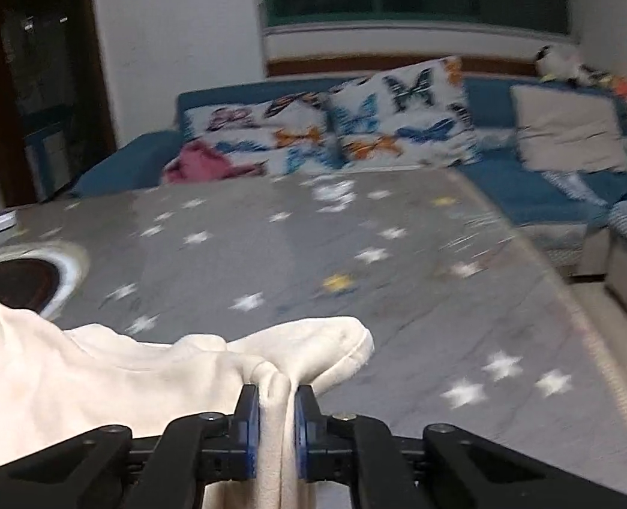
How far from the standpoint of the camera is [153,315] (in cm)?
35.0

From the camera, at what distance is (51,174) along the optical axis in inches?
118.59

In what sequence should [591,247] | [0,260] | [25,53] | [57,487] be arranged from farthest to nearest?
[25,53] → [591,247] → [0,260] → [57,487]

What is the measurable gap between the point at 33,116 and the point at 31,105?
1.974 ft

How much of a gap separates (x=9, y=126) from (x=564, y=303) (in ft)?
9.344

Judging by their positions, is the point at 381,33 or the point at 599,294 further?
the point at 381,33

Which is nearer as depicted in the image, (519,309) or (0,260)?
(519,309)

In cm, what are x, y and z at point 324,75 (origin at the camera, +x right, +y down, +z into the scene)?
(6.8, -88.8, 208.2)

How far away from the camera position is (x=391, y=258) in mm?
413

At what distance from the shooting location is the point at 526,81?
1.918m

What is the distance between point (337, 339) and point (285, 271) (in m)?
0.233

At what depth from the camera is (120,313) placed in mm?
356

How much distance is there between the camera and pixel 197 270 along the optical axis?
41.6cm

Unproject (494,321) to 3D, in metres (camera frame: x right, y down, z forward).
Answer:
(0.137, 0.048, 0.314)

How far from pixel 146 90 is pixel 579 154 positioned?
207.5 cm

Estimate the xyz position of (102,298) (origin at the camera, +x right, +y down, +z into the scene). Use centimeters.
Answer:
(-19.5, 3.9, 38.1)

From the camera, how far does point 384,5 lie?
2462mm

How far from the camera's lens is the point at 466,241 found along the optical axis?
0.436 metres

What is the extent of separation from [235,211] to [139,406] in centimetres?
41.3

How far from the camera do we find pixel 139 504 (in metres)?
0.056

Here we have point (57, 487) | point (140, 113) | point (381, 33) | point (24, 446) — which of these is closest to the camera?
point (57, 487)

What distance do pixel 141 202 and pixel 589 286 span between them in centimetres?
160.7

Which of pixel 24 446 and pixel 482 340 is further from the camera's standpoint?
pixel 482 340
